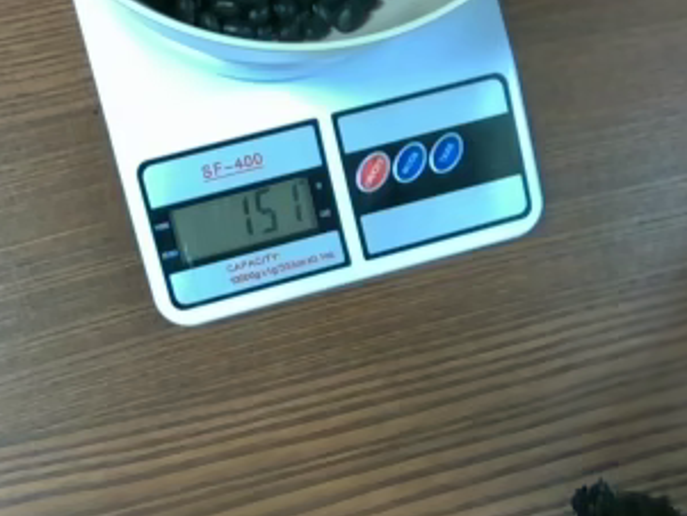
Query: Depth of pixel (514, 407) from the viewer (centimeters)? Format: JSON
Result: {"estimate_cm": 30.7}
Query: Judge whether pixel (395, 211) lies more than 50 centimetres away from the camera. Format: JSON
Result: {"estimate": false}
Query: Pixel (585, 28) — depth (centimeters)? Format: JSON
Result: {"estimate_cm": 31.6}
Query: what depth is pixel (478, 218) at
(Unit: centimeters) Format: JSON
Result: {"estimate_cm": 28.9}
